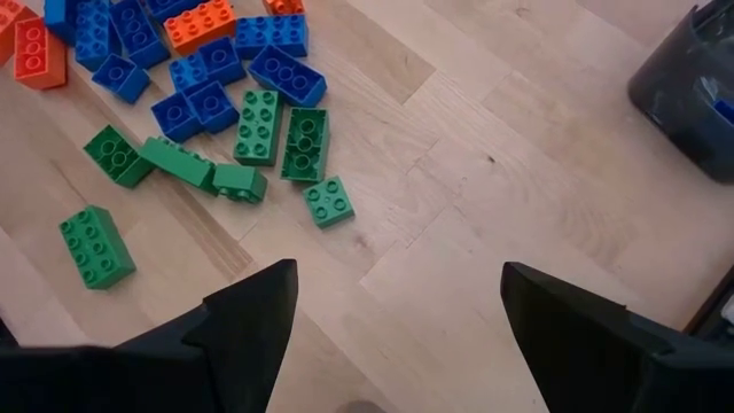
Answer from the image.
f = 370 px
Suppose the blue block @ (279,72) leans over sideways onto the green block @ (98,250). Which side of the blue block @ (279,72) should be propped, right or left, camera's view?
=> left
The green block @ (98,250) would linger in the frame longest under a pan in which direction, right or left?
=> left
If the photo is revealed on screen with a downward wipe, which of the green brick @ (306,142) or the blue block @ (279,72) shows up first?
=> the blue block
